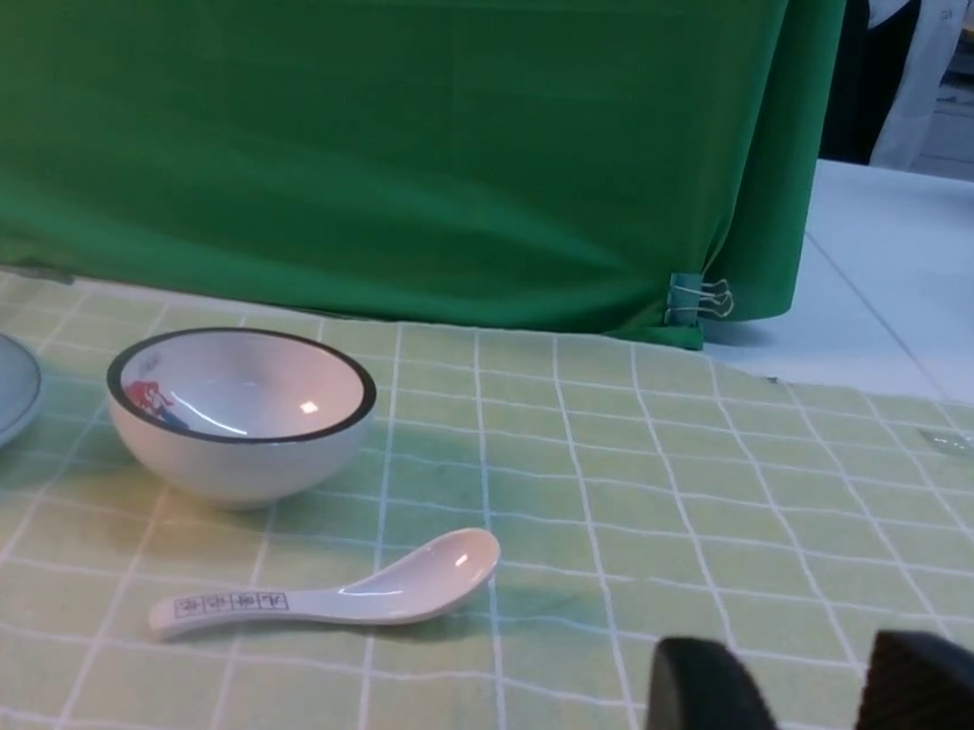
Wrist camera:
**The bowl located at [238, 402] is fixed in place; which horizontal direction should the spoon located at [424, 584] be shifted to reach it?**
left

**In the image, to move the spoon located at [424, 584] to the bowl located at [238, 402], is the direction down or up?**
up

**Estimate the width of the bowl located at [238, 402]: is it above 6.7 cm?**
yes

